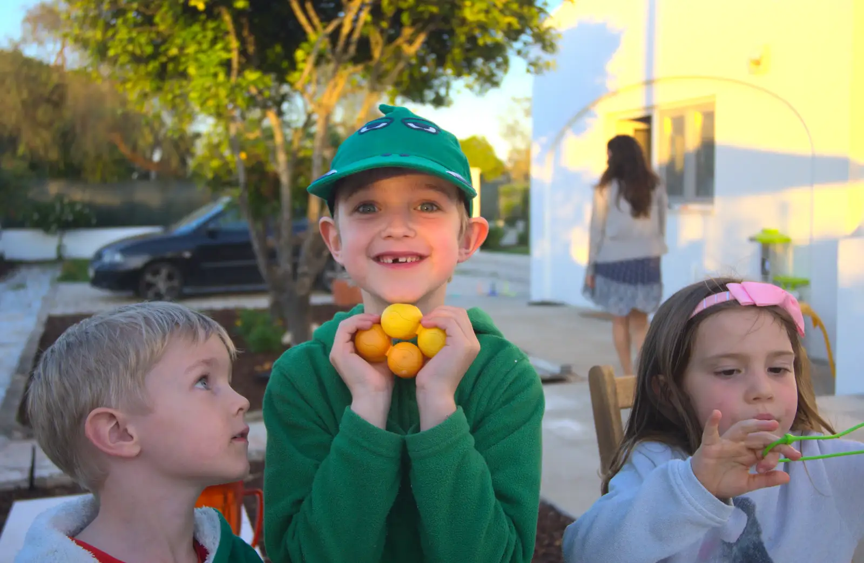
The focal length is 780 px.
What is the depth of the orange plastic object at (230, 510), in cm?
217.4
